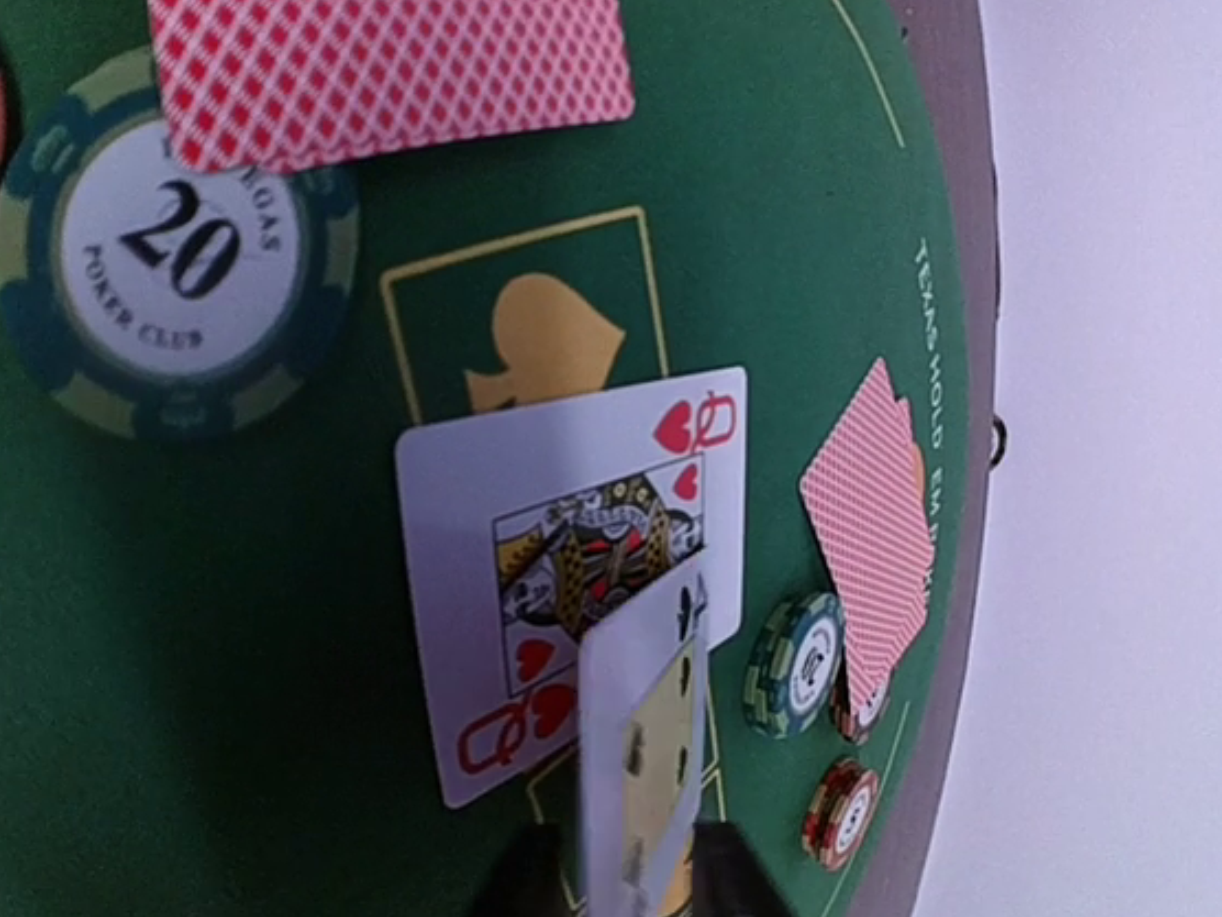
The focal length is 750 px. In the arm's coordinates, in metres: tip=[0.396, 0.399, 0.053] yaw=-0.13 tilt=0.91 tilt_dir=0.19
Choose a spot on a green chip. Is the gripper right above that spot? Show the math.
Green chip: pixel (176, 245)
Where the gripper would land: (468, 773)
Gap right in the image: about -0.041 m
Gap up in the image: about 0.079 m
Image right, in the arm's axes = (cos(yaw), sin(yaw)) = (cos(-0.13), sin(-0.13)) = (0.992, -0.130)
Image up, in the arm's axes = (-sin(yaw), cos(yaw)) = (0.130, 0.992)
Move = gap right * image right + gap up * image up = -0.041 * (0.992, -0.130) + 0.079 * (0.130, 0.992) = (-0.030, 0.084) m
Target = tip + move = (0.396, 0.399) + (-0.030, 0.084) = (0.366, 0.483) m
Distance to move = sqrt((-0.030)^2 + 0.084^2) = 0.089 m
Lined up (within 0.02 m)? 0.089 >= 0.02, so no
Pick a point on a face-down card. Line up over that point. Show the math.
Face-down card: pixel (385, 36)
Where the gripper would land: (468, 773)
Gap right in the image: about -0.019 m
Gap up in the image: about 0.104 m
Image right, in the arm's axes = (cos(yaw), sin(yaw)) = (cos(-0.13), sin(-0.13)) = (0.992, -0.130)
Image up, in the arm's axes = (-sin(yaw), cos(yaw)) = (0.130, 0.992)
Move = gap right * image right + gap up * image up = -0.019 * (0.992, -0.130) + 0.104 * (0.130, 0.992) = (-0.005, 0.106) m
Target = tip + move = (0.396, 0.399) + (-0.005, 0.106) = (0.391, 0.505) m
Distance to move = sqrt((-0.005)^2 + 0.106^2) = 0.106 m
Lined up before the move (within 0.02 m)? 0.106 >= 0.02, so no
